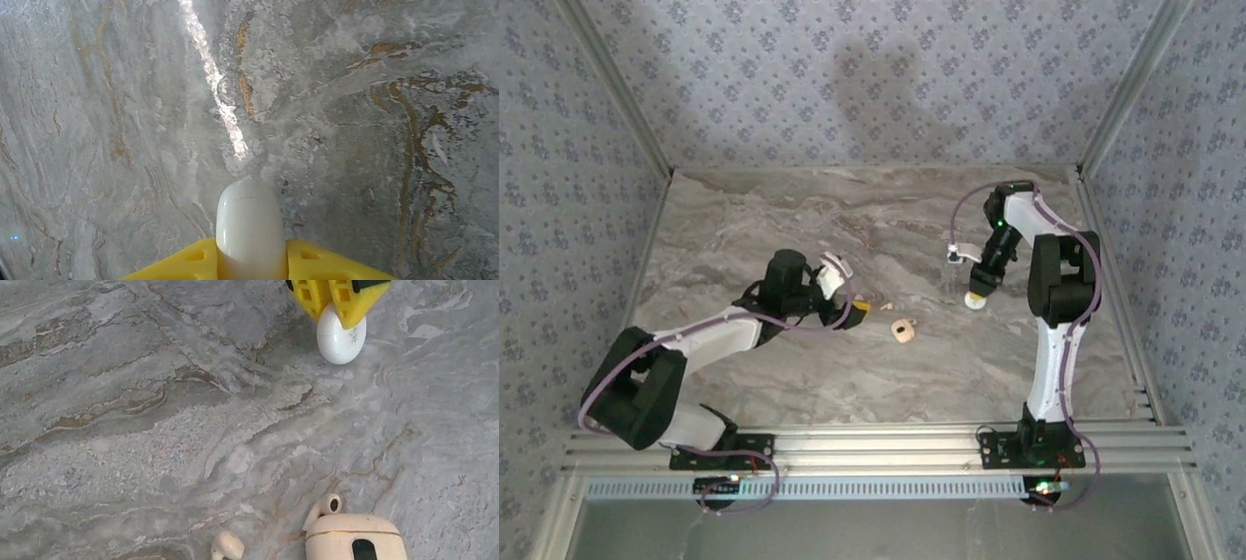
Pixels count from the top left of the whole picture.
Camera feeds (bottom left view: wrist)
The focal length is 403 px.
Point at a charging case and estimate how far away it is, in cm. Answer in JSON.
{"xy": [356, 558], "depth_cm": 20.6}
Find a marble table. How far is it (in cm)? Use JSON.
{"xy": [58, 374], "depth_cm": 30.4}
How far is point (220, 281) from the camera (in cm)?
39.6
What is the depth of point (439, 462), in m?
0.278
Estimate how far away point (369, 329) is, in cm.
36.5
